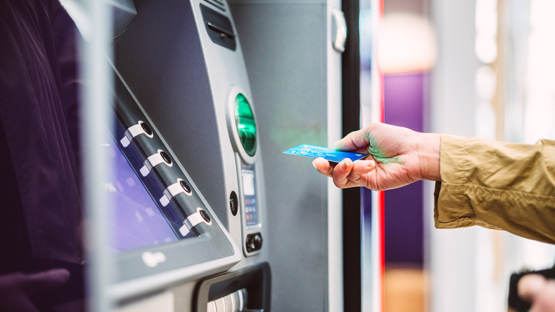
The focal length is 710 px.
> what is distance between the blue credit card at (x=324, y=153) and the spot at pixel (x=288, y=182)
11.3 centimeters
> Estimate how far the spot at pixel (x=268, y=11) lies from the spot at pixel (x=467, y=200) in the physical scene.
31.6 centimeters
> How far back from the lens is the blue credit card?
74.0 centimeters
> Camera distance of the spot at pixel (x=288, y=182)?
84.2 centimeters
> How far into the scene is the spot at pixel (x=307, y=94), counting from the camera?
83.3 centimeters
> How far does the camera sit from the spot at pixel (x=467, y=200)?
76.6 centimeters
